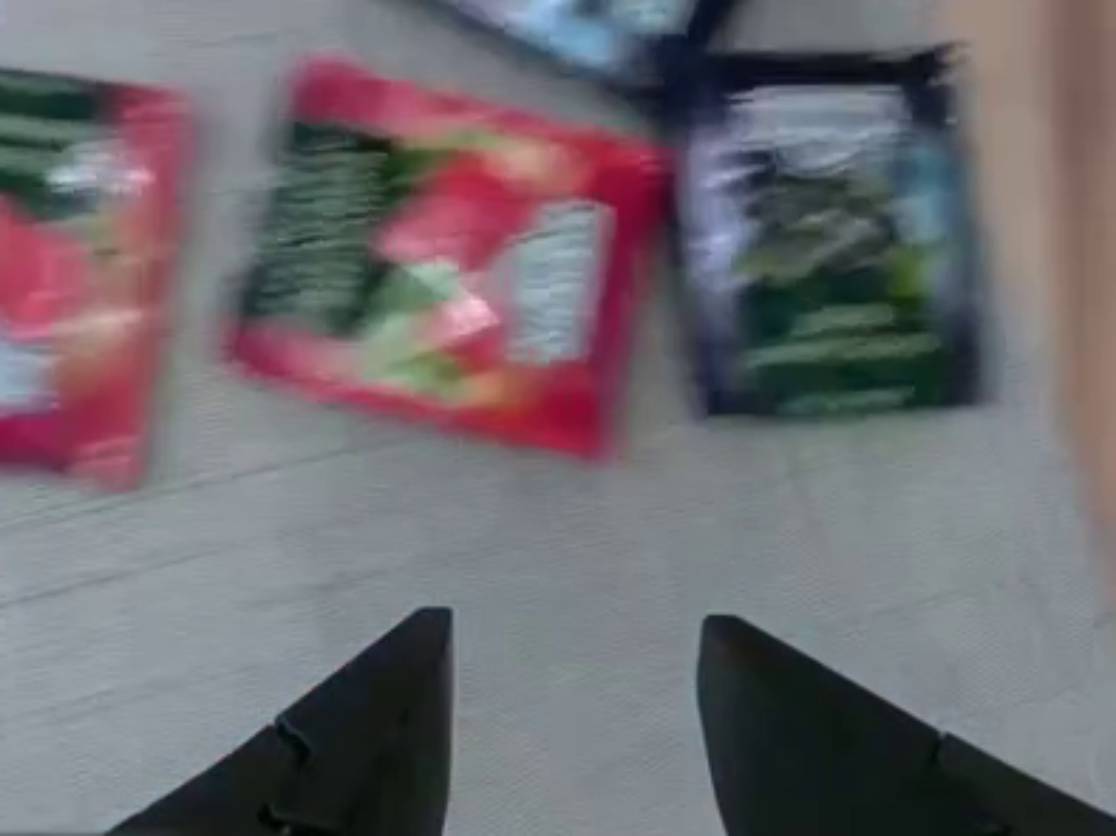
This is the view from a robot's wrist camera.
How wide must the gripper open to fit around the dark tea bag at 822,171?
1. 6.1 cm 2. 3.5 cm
1
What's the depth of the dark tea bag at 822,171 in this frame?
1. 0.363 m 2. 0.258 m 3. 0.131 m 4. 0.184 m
4
